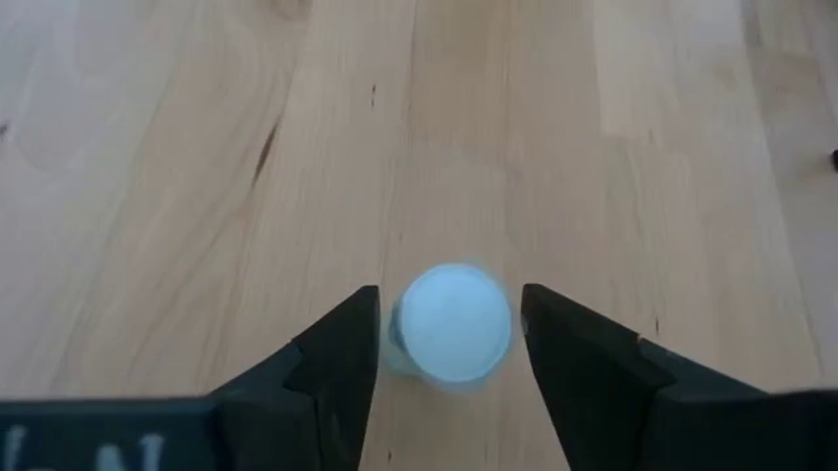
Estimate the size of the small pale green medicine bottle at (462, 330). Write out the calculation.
True size ≈ 2.5 cm
Endpoints: (413, 281), (496, 364)
Size in the image = √((496 - 413)² + (364 - 281)²) = 117 px
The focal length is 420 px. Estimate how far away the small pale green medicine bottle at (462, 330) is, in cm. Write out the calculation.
Depth = focal length × true size / size in the image = 420 × 2.5 / 117 = 9.0 cm
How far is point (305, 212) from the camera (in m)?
0.160
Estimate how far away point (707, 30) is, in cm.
23.7
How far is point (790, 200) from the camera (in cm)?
20.5
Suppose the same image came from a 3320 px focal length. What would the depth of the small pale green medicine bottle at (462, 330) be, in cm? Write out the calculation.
Depth = focal length × true size / size in the image = 3320 × 2.5 / 117 = 70.9 cm
